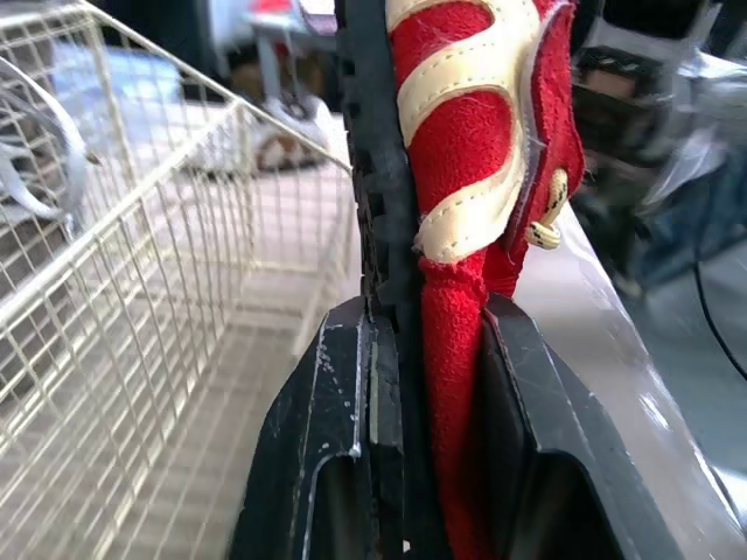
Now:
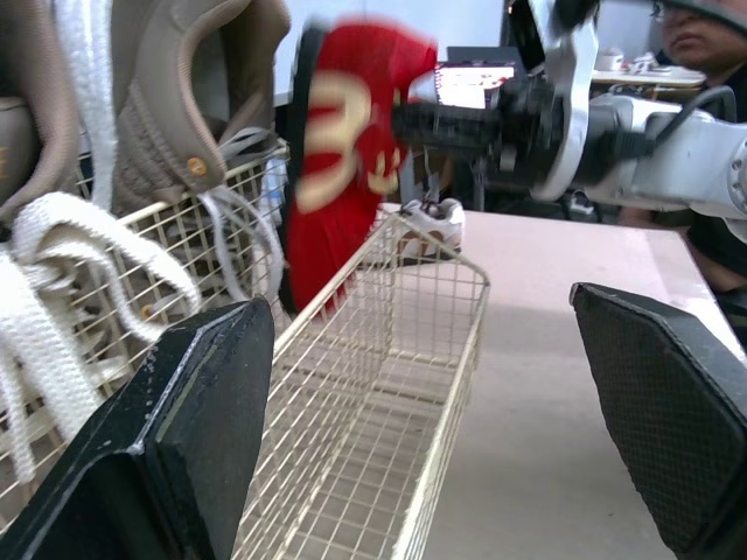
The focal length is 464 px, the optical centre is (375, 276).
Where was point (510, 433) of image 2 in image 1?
hidden
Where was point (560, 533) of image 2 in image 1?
hidden
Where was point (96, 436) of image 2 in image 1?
on the gripper
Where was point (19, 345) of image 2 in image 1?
out of view
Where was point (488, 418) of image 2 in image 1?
hidden
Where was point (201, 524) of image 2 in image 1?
on the gripper
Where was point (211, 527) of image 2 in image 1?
on the gripper
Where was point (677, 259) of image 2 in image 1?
hidden
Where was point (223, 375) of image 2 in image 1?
on the gripper
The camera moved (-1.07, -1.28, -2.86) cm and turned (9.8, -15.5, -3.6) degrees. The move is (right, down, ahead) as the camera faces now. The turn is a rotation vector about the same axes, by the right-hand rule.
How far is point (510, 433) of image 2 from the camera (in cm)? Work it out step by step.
In image 1: hidden, so can't triangulate
Depth by eye ~ 33.7 cm
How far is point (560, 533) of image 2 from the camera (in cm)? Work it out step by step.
In image 1: hidden, so can't triangulate
Depth by eye ~ 26.8 cm
